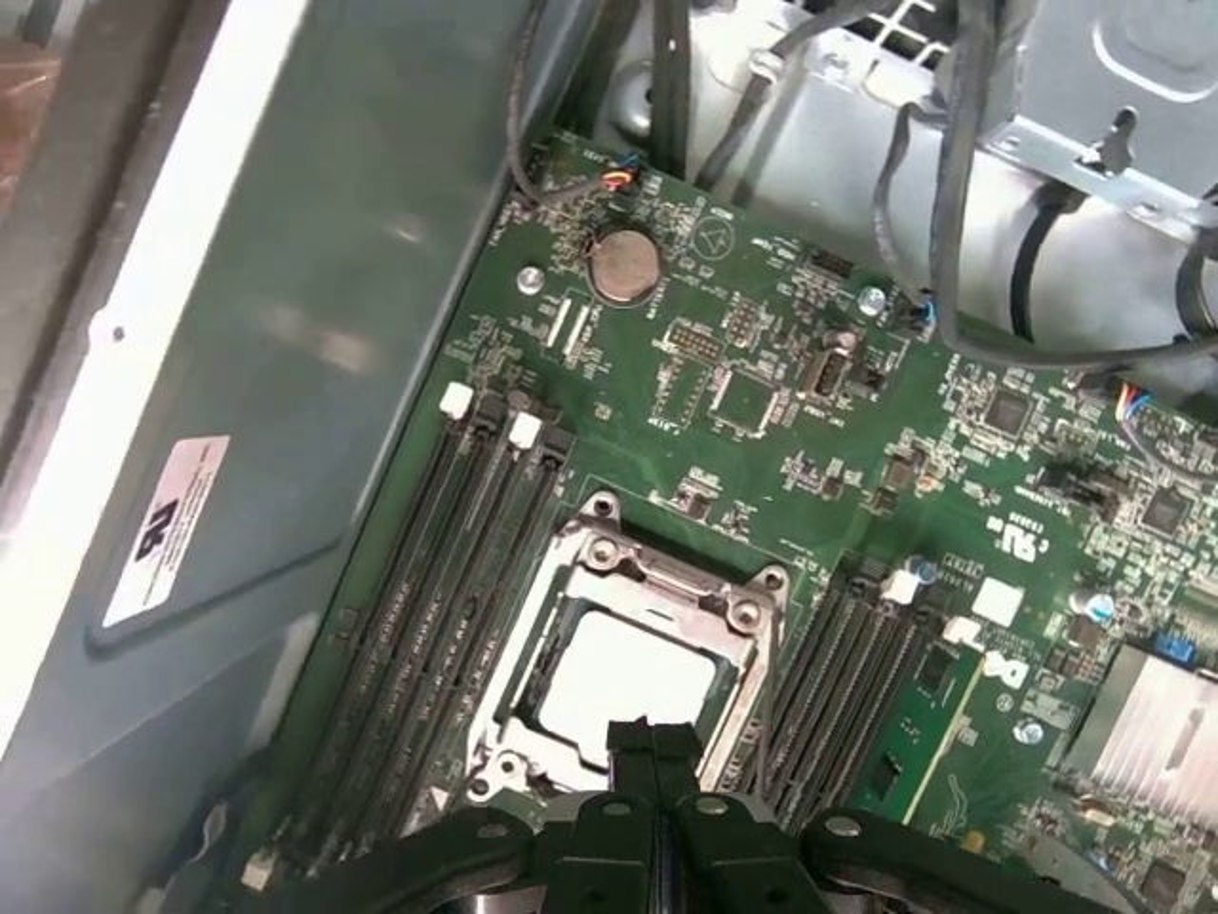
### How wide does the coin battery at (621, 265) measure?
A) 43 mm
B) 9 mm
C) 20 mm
C

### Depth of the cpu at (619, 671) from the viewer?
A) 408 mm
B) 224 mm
B

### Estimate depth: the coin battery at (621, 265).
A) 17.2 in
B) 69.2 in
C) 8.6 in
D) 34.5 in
C

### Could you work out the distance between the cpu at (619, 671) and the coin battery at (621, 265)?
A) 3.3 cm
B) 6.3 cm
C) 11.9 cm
C

